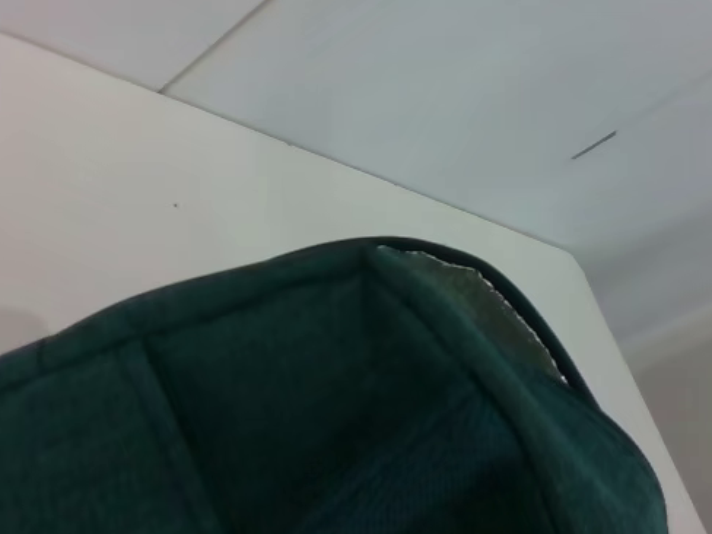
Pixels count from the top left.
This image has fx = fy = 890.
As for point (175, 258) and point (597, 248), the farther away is point (597, 248).
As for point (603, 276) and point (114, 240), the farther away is point (603, 276).
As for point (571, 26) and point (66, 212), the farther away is point (571, 26).
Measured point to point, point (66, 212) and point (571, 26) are 340 mm apart.
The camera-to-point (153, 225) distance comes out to 466 mm.
